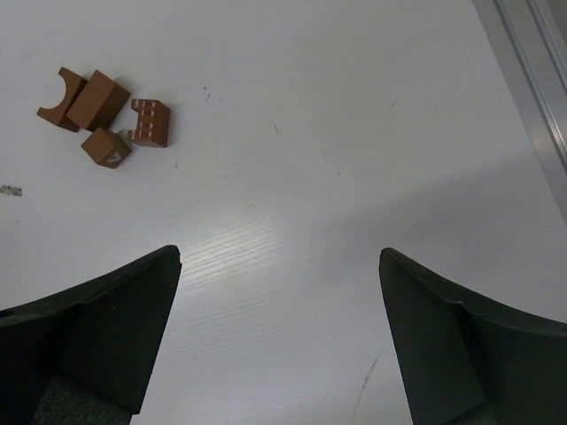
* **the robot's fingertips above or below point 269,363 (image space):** Above.
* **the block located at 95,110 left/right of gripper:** Left.
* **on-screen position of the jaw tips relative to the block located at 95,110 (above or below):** Below.
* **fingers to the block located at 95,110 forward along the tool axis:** 23.1 centimetres.
